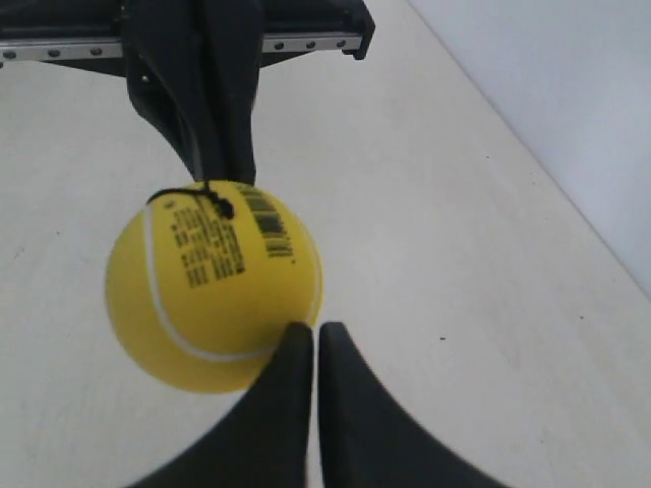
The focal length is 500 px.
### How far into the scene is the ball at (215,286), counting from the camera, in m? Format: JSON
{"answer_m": 0.11}

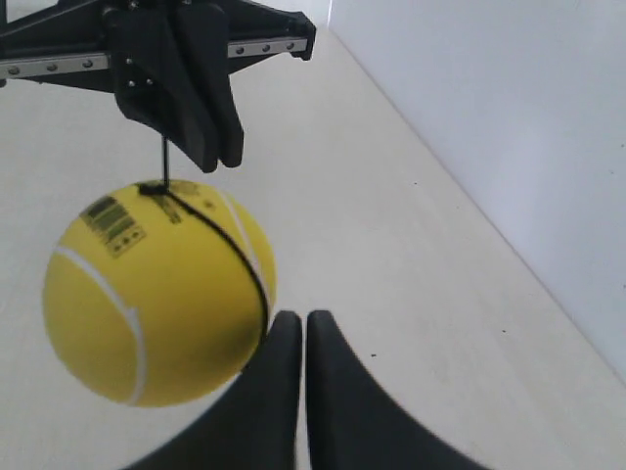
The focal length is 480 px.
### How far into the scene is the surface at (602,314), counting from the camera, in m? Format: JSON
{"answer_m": 0.30}

